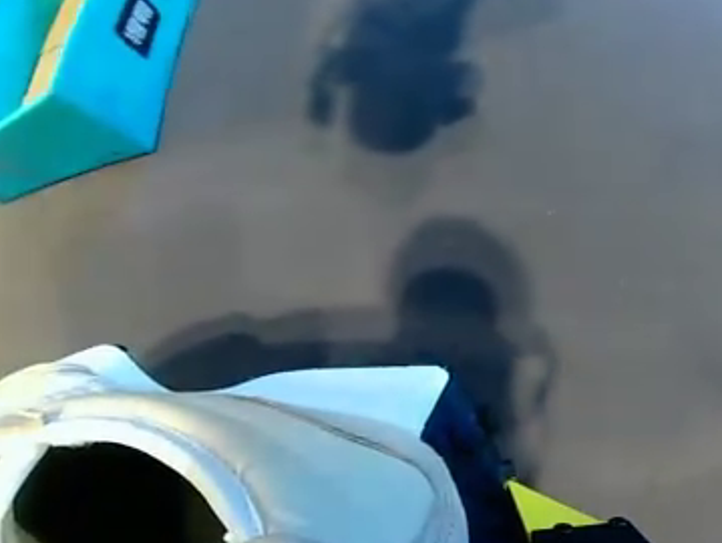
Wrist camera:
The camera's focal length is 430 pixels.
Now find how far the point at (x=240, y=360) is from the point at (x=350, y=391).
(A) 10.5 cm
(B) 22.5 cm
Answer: B
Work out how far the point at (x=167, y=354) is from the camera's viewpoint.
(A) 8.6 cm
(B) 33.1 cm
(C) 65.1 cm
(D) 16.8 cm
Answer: B
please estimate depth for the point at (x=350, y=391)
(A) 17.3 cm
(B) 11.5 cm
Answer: B
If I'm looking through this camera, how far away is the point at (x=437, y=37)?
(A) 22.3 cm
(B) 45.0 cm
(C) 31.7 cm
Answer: C
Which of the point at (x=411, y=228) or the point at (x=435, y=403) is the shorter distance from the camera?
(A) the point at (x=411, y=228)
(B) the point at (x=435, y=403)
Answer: B
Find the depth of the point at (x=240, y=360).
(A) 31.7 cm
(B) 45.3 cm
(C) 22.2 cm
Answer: A
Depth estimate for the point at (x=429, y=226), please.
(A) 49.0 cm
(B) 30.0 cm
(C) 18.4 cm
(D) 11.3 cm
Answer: B
